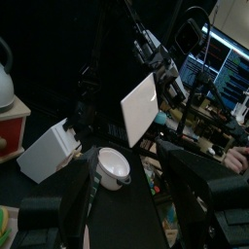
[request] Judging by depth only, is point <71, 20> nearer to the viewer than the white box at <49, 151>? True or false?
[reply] false
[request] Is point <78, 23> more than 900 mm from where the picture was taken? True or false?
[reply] false
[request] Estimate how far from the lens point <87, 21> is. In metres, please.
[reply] approx. 0.662 m
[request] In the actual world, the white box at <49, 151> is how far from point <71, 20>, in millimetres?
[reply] approx. 486 mm
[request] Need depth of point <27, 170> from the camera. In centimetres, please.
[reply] approx. 37.9 cm
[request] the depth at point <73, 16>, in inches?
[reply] approx. 25.4 in
